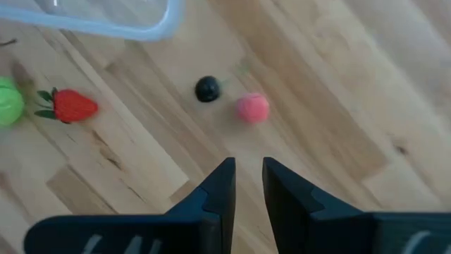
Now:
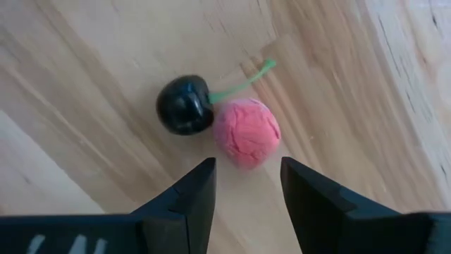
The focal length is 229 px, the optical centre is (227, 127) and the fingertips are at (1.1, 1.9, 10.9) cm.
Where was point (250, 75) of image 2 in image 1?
[236, 73]
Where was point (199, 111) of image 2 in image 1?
[213, 90]
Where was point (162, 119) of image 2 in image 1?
[197, 96]
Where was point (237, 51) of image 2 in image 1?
[228, 62]
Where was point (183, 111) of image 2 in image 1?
[206, 90]
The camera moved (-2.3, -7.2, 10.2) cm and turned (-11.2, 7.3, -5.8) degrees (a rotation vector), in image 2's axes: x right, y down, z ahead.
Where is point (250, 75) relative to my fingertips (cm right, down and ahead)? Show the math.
Same point in image 1: (236, 73)
Lens distortion: small
With the camera's turn undone = (236, 73) rotated by (11.2, -7.3, 5.8) degrees = (215, 22)
Disparity in y = 22 - 75 = -53 px
Pixels from centre = 22 - 127 = -105 px
Depth = (focal length × move down - pixels from centre × move ahead) / disparity = (229 × (-7.2) - (-105) × 10.2) / (-53) = (-1648.8 - (-1071)) / (-53) = -577.8 / (-53) = 10.9 cm
Right of the camera = (x - centre x) × depth / focal length = (250 - 227) × 10.9 / 229 = 1.1 cm
Down from the camera = (y - centre y) × depth / focal length = (75 - 127) × 10.9 / 229 = -2.5 cm
From the fingertips = (right, down, depth) - fingertips = (1.1, -2.5, 10.9) - (1.1, 1.9, 10.9) = (0.0, -4.4, 0.0) cm
Is that point where the fingertips would close? no
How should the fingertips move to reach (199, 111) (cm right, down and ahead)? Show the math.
Same point in image 1: (213, 90)
Lens distortion: small
With the camera's turn undone = (213, 90) rotated by (11.2, -7.3, 5.8) degrees = (188, 38)
Disparity in y = 38 - 111 = -73 px
Pixels from centre = 38 - 127 = -89 px
Depth = (focal length × move down - pixels from centre × move ahead) / disparity = (229 × (-7.2) - (-89) × 10.2) / (-73) = (-1648.8 - (-907.8)) / (-73) = -741 / (-73) = 10.2 cm
Right of the camera = (x - centre x) × depth / focal length = (199 - 227) × 10.2 / 229 = -1.2 cm
Down from the camera = (y - centre y) × depth / focal length = (111 - 127) × 10.2 / 229 = -0.7 cm
From the fingertips = (right, down, depth) - fingertips = (-1.2, -0.7, 10.2) - (1.1, 1.9, 10.9) = (-2.3, -2.6, -0.7) cm
Is that point where the fingertips would close? no
